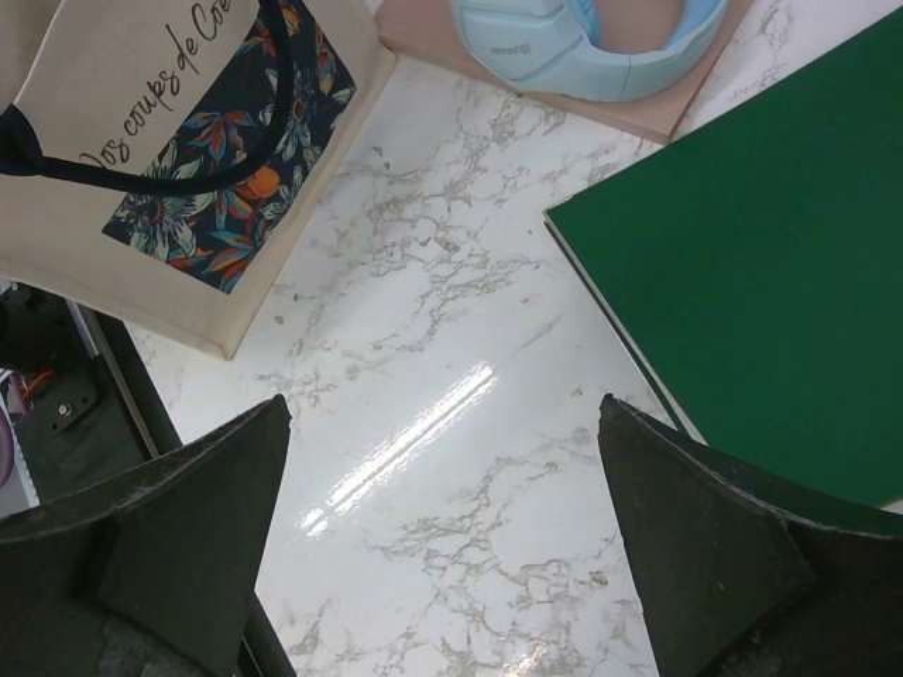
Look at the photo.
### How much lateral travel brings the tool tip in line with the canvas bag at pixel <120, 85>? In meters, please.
Left by 0.199 m

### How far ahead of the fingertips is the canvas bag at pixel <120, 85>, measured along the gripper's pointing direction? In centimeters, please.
25.8 cm

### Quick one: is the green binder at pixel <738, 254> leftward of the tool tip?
No

